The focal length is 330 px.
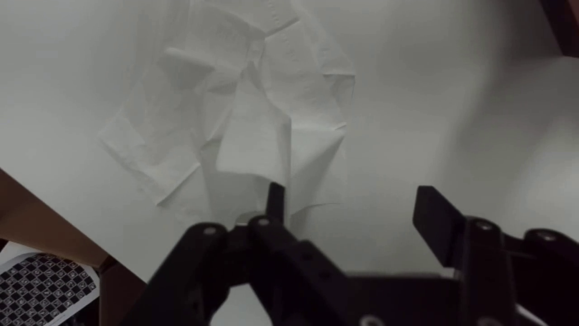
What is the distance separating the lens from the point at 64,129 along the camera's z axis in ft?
1.205

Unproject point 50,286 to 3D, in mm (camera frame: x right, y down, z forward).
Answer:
(-650, 330, 897)

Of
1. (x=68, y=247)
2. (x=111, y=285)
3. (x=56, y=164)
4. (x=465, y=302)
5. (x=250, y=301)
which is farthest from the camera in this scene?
(x=111, y=285)

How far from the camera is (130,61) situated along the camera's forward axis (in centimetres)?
32.8

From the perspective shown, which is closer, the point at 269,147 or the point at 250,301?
the point at 269,147

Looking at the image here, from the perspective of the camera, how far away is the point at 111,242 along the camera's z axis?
1.394 feet

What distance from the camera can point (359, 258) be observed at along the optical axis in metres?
0.399

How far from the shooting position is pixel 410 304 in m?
0.086

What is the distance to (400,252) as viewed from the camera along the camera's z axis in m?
0.390

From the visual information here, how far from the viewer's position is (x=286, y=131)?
1.070 feet

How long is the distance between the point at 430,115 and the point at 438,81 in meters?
0.032

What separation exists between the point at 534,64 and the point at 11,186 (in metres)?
1.013

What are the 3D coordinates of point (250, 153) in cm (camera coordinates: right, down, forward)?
(-3.7, -1.0, 30.6)

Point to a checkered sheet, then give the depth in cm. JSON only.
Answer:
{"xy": [40, 290], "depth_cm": 90.5}

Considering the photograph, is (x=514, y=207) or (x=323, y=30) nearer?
(x=323, y=30)

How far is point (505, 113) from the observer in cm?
31.4

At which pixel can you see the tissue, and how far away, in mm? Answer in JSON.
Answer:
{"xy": [253, 122], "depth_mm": 312}

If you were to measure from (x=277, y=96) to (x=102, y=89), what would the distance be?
0.599ft

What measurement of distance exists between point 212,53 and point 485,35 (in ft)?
0.801
